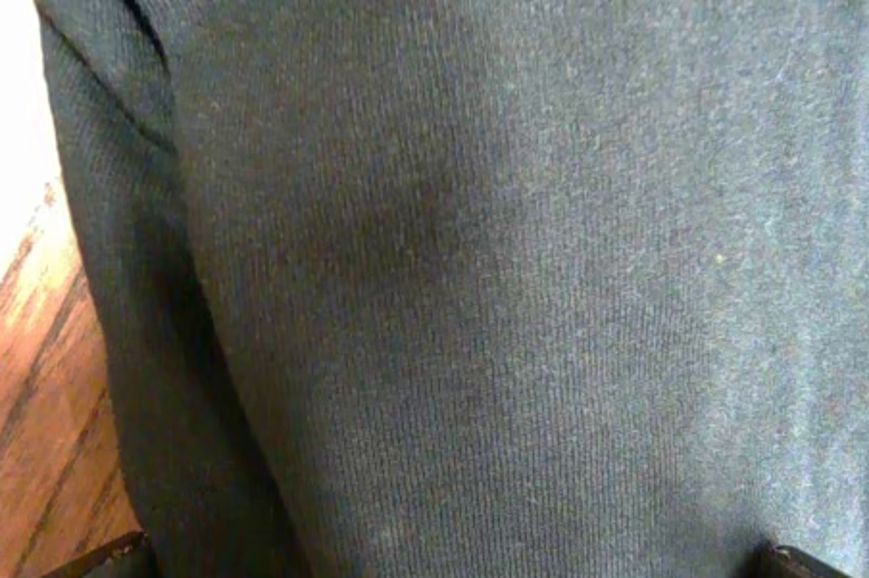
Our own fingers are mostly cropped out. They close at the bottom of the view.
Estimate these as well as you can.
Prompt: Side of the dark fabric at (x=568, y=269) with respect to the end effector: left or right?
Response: right

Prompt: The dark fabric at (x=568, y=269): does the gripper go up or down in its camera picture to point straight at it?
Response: up

